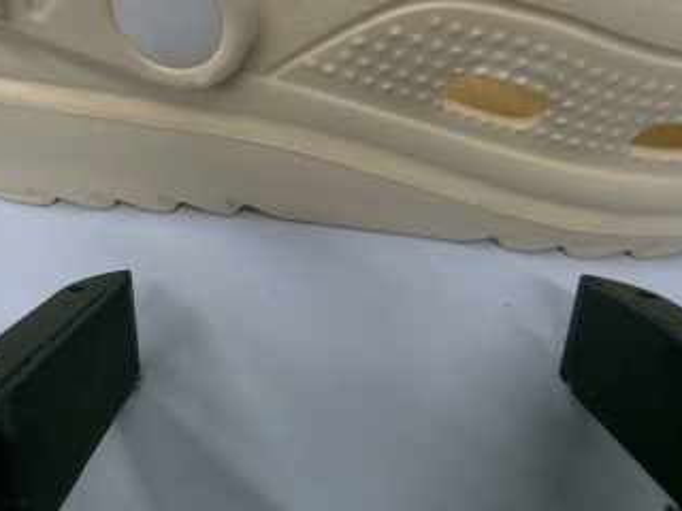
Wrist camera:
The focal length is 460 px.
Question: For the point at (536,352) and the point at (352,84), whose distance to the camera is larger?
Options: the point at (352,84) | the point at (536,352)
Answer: the point at (536,352)

